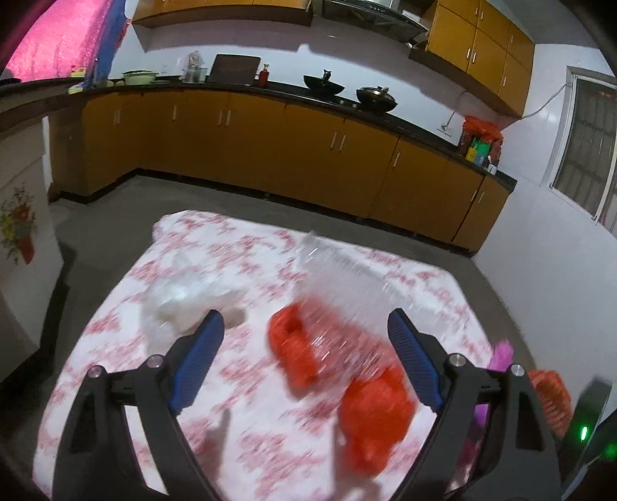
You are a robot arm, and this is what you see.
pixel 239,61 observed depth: 4.7 feet
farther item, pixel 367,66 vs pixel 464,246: pixel 464,246
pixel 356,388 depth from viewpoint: 0.6 feet
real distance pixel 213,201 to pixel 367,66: 5.4 feet
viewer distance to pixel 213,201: 4.8 feet
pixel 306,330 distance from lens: 0.6 feet
